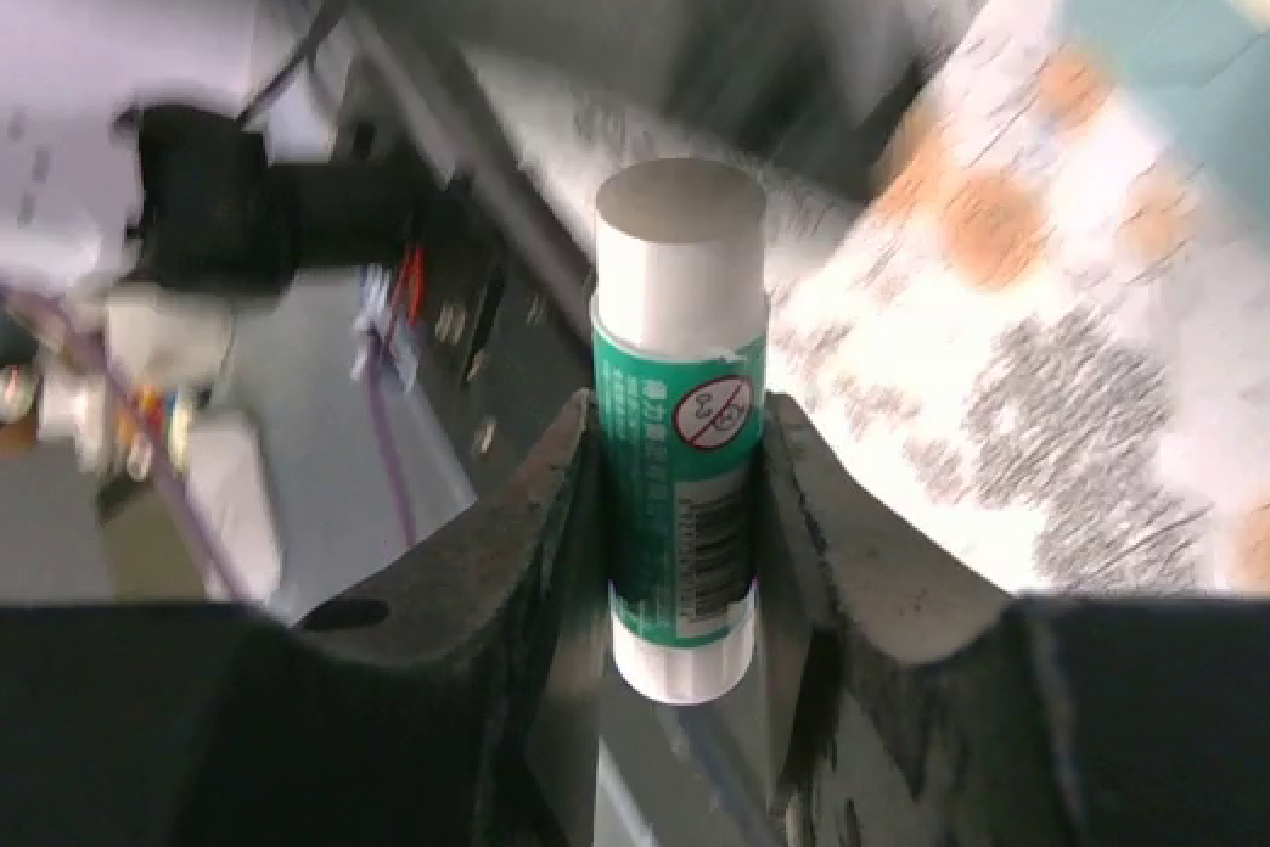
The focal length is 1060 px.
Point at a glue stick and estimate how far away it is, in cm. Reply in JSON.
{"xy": [682, 205], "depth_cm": 10.6}
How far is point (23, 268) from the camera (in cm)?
39.6
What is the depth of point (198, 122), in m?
0.45
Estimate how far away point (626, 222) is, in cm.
10.5
